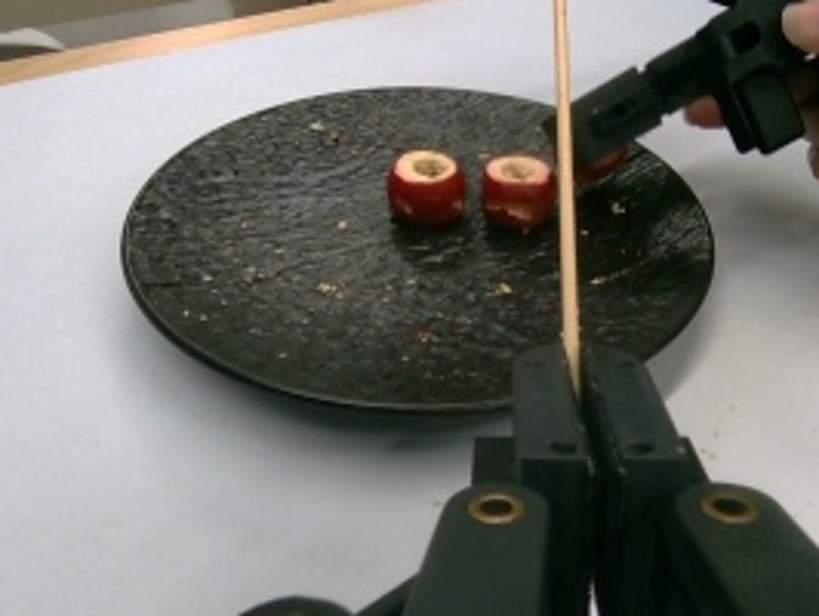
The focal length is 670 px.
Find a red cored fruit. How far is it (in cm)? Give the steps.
Position in the image: (426, 177)
Edges: (389, 189), (466, 189)
Apparent size = 466 - 389 = 77 px
Physical size ≈ 2.9 cm
Distance from the camera = focal length · physical size / apparent size = 670 · 2.9 / 77 = 25.2 cm
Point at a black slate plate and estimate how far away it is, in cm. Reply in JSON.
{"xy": [367, 312], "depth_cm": 22.0}
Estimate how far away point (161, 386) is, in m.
0.206
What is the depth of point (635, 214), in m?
0.268
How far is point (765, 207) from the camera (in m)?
0.310
